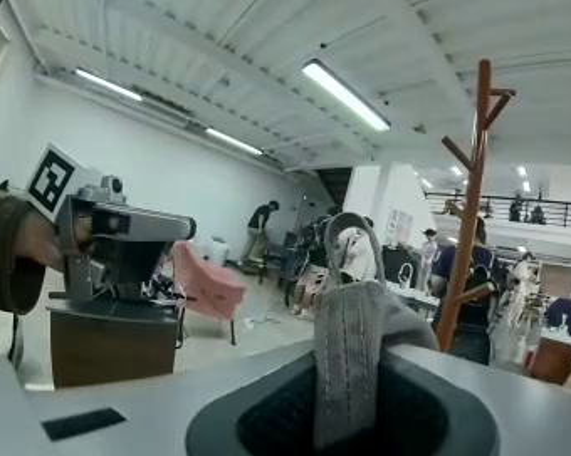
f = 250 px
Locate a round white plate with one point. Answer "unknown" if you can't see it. unknown
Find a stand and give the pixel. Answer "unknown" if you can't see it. (471, 202)
